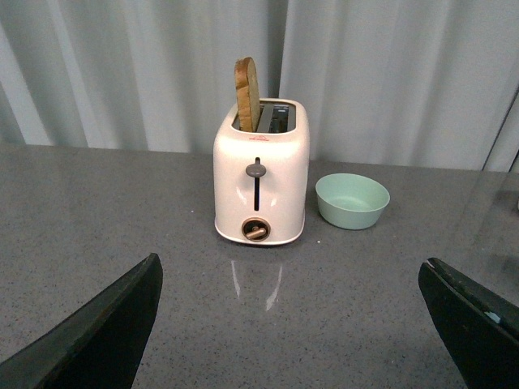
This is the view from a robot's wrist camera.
Confirm or deny: the toaster is wider than 300 millimeters. (yes/no) no
From the camera, how far is the toaster? (Unit: millimetres) Just the number. 382
Estimate the distance between the camera and the green bowl. (Unit: millimetres) Just the number. 585
